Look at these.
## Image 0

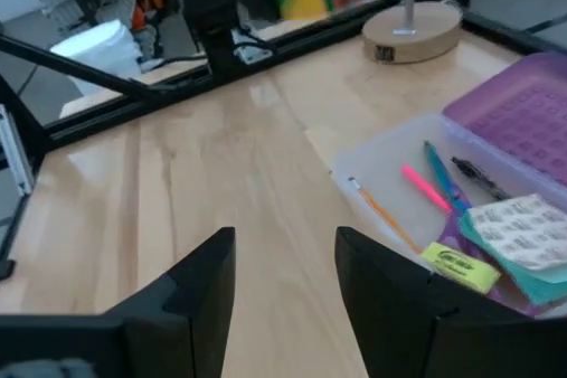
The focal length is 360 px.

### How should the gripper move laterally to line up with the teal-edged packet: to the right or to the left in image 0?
right

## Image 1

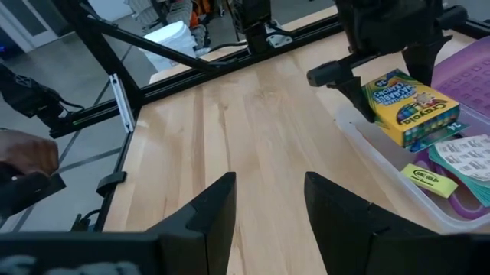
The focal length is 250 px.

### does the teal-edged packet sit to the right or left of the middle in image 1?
right

